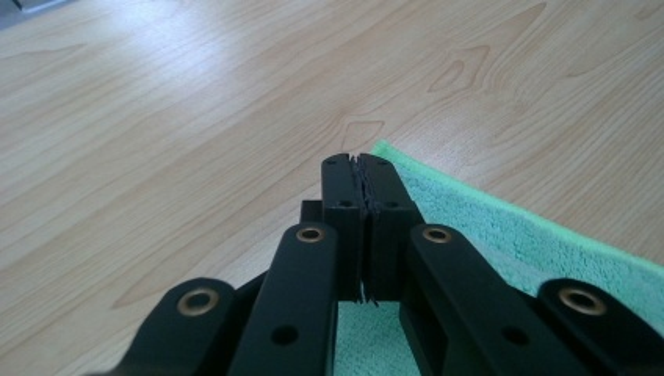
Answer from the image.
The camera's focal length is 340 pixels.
Please report the distance between the lens and the cloth at column 508, row 227. I need it in mm. Number only.
Answer: 162
Please report the distance between the lens and pixel column 359, row 110. I need it in mm. Number only.
Answer: 195
Please report the distance between the lens and pixel column 428, row 216. I need it in mm. Number only.
Answer: 164
Please report the distance between the lens and pixel column 24, row 243. I need it in mm. Number only.
Answer: 155
Please report the distance between the lens and pixel column 406, row 61. I need it in mm. Number only.
Answer: 214
Please report the distance between the lens and pixel column 486, row 284. I need it in mm. Number only.
Answer: 60
